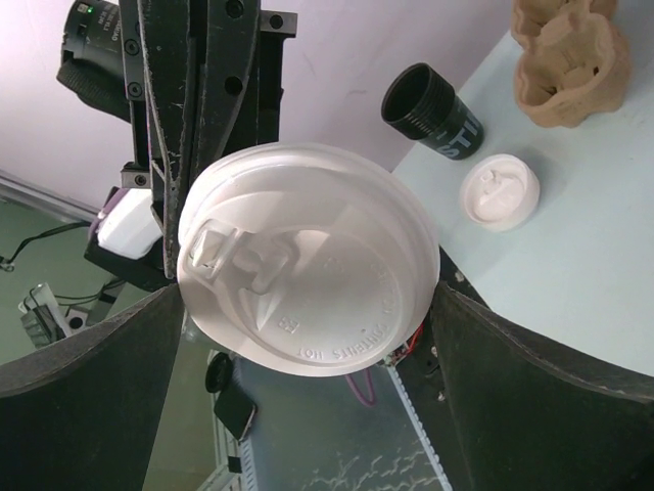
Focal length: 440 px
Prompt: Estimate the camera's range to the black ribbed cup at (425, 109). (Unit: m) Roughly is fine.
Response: 0.56

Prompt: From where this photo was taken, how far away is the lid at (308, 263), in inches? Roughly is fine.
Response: 5

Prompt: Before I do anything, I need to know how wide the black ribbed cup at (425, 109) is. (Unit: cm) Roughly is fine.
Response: 8

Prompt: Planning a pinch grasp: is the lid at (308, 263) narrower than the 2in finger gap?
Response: No

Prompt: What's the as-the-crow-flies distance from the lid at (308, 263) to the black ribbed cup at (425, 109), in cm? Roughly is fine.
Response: 49

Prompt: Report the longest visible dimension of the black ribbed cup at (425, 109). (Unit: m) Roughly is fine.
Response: 0.15

